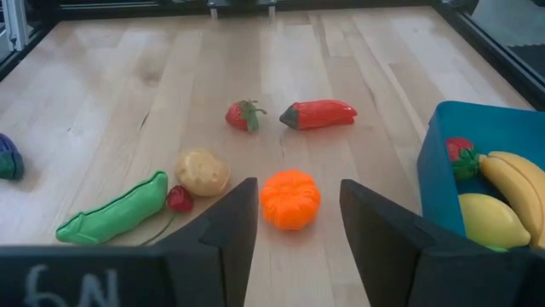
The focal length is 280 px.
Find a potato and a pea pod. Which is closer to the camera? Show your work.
Potato: pixel (203, 171), depth ≈ 24.5 cm
Pea pod: pixel (95, 225), depth ≈ 22.1 cm
Compare the depths: 22.1 < 24.5
Closer to the camera: pea pod
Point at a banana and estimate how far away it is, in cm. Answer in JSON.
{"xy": [515, 175], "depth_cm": 23.9}
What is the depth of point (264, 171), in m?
0.28
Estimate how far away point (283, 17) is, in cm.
51.3
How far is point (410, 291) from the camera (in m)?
0.06
